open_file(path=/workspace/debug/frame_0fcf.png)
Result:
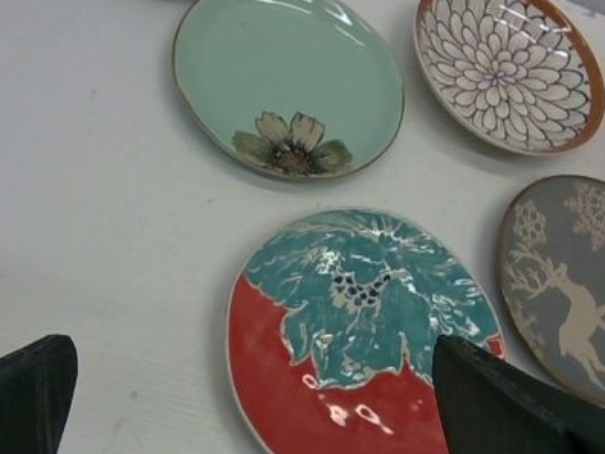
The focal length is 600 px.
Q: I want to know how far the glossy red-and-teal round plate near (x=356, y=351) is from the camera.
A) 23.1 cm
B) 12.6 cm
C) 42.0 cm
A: C)
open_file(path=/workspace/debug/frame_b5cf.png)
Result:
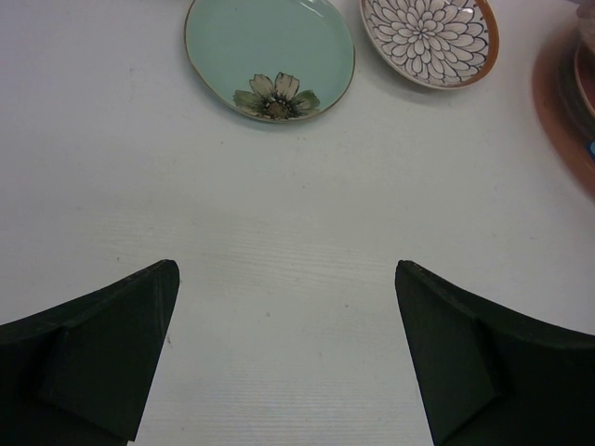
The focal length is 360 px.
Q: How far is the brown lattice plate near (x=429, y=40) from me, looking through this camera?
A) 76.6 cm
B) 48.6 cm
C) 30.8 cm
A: B)
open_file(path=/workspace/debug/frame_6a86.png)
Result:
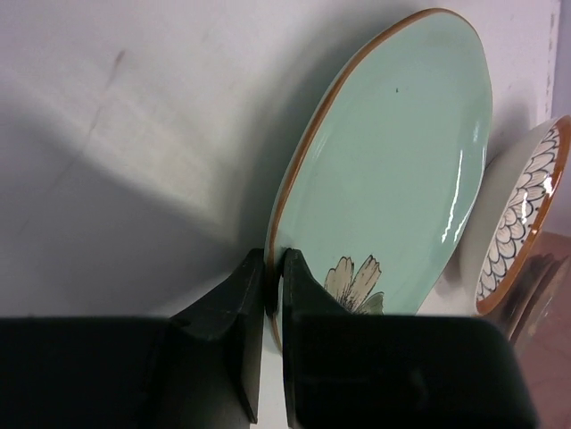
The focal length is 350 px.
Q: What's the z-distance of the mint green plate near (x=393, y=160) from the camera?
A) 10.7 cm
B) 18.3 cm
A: B)
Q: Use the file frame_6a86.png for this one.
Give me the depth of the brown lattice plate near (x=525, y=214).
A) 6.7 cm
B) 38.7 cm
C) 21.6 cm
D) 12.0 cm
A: B)
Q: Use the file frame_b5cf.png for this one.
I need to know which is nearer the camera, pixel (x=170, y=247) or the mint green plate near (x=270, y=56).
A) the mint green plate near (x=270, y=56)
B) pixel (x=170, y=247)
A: B)
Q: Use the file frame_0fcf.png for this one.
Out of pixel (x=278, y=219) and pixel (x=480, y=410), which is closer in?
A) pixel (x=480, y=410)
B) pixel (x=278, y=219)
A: A)
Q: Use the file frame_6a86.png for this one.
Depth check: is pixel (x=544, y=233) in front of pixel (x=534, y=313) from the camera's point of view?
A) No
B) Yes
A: A)
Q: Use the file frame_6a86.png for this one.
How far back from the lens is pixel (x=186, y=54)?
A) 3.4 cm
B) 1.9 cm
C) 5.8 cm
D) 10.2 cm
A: D)
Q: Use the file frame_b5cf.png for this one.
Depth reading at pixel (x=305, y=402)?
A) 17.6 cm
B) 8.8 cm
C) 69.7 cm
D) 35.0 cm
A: D)
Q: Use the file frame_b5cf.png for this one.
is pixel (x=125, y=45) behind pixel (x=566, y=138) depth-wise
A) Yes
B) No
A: B)
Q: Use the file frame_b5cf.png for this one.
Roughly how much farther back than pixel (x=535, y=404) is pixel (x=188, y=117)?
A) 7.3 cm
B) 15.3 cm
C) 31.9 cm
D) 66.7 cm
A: C)
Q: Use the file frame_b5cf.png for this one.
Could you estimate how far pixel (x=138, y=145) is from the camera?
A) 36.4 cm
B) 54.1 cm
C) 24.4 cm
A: A)
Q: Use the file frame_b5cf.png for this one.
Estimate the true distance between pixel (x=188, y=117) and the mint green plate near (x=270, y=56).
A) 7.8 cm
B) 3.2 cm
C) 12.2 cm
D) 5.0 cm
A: C)
